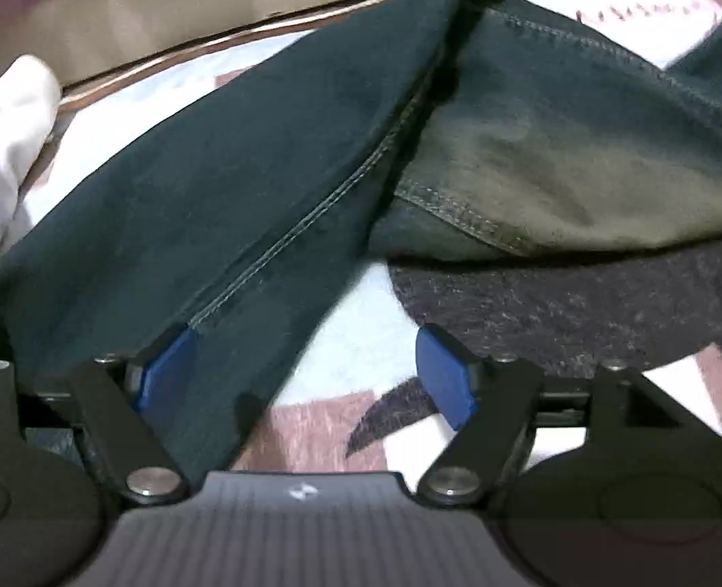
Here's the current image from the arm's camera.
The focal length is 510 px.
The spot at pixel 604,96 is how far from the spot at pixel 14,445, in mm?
Estimated: 274 mm.
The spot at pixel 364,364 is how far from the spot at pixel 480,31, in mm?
Estimated: 180 mm.
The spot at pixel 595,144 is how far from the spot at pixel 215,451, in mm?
Estimated: 221 mm.
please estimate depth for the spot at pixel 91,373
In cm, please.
That's 8.9 cm.
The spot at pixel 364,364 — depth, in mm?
The camera is 212 mm from the spot at pixel 364,364.
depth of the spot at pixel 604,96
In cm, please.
The spot at pixel 604,96 sits about 22.9 cm away.
